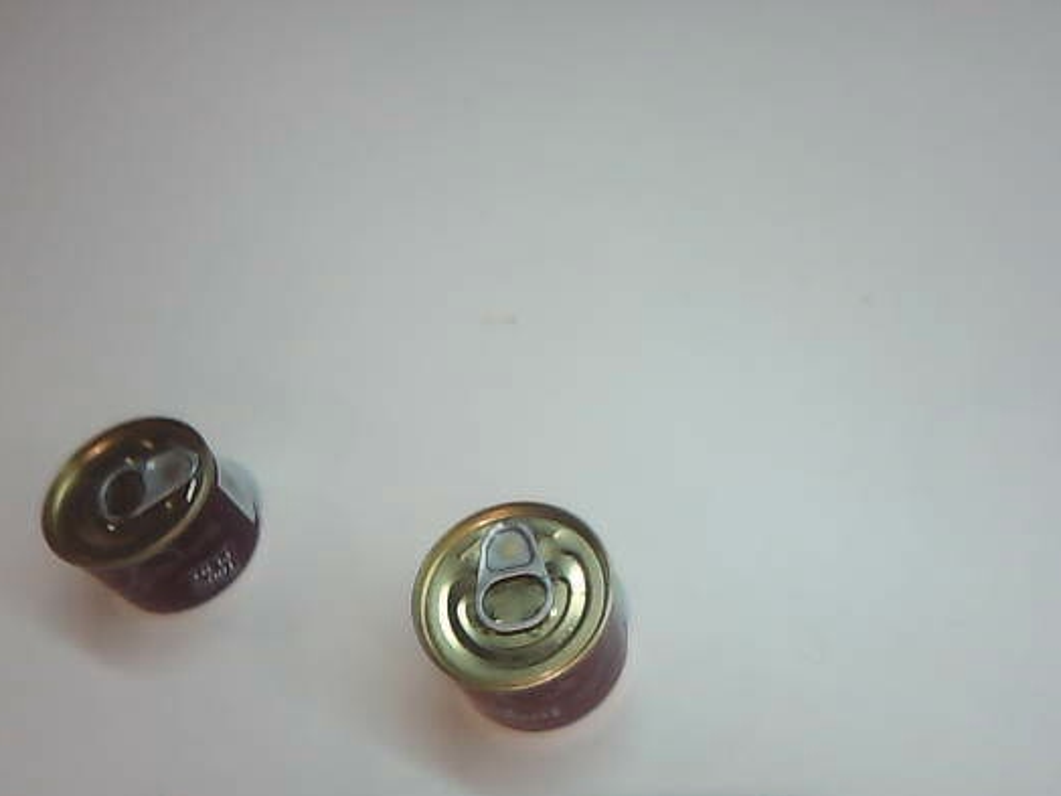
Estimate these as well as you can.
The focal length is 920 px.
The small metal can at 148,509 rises 38 millimetres from the tabletop.
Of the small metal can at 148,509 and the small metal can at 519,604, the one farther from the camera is the small metal can at 148,509.
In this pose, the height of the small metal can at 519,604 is 37 millimetres.
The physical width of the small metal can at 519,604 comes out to 62 millimetres.
